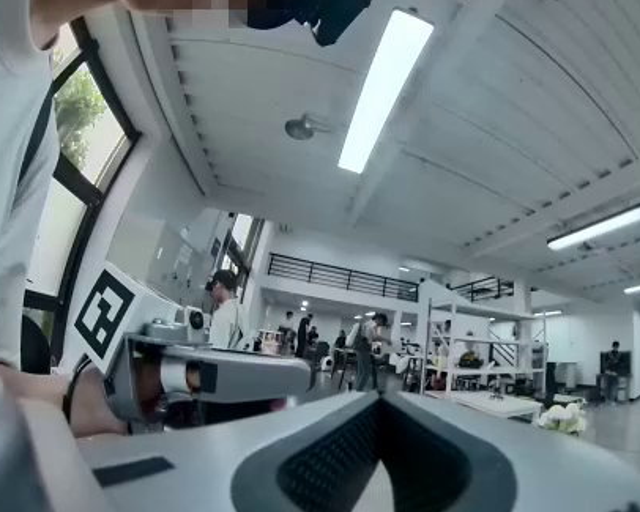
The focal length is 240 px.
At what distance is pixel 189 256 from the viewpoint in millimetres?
2270

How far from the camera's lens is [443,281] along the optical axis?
5531mm

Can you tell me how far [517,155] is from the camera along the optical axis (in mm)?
1530

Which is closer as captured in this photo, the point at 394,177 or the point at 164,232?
the point at 164,232

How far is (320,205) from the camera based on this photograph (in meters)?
3.23

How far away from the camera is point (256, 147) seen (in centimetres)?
245.3

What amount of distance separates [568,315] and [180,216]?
822.6 centimetres

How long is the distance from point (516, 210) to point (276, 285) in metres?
5.57

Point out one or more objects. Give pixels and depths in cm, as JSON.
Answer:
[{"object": "flowers", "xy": [563, 416], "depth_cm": 40.8}]

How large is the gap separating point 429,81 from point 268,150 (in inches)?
69.41

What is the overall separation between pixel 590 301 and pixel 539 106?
18.887 ft

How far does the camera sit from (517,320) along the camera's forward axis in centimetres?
300.0

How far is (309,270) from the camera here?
636.2 centimetres

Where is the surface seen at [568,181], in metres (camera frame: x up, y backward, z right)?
(0.813, -1.477, 2.353)

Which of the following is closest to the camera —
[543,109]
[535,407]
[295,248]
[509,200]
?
[543,109]

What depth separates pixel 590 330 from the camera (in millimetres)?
3167

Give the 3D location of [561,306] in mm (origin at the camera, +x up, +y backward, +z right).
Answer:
(-1264, -4044, 6212)

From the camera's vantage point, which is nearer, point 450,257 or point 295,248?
point 450,257
